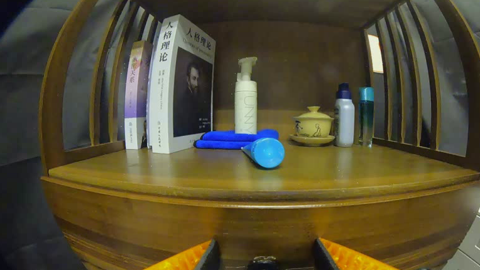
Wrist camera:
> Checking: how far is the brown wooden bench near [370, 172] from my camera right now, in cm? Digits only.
18.3
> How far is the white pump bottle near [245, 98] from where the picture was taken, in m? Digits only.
0.369
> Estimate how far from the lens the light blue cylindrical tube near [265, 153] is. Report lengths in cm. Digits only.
20.1
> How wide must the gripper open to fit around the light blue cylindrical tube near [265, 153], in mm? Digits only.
34
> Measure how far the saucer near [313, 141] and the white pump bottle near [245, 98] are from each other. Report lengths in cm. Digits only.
15.4
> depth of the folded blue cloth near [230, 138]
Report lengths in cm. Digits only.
34.2
